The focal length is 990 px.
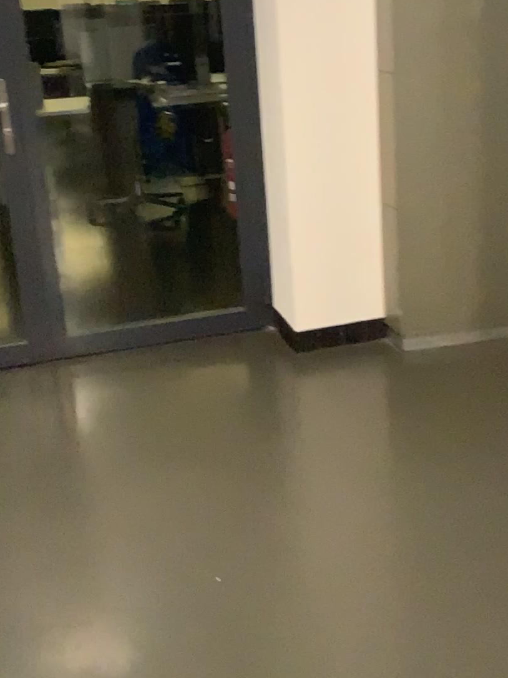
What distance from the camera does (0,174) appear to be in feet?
12.6

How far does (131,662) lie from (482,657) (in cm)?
76

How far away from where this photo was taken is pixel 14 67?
145 inches

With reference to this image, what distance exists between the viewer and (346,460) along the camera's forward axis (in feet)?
10.0

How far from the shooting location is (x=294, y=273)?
3.89m

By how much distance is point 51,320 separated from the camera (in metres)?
4.05

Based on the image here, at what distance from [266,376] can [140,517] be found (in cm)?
104

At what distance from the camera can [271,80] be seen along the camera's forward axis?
3626 millimetres

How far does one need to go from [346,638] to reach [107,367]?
1.93 meters

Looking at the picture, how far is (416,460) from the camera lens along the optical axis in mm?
3031

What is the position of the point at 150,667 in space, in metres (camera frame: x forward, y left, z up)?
(2.23, 0.23, -0.71)

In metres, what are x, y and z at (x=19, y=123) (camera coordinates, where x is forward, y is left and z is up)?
(3.77, 0.90, 0.83)

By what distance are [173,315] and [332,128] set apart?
1090mm

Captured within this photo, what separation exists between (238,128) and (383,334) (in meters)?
1.02

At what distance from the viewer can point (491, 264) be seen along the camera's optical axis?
3881 millimetres

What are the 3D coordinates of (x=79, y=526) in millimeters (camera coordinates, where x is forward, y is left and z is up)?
(2810, 484, -517)

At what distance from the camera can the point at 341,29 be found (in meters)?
3.62
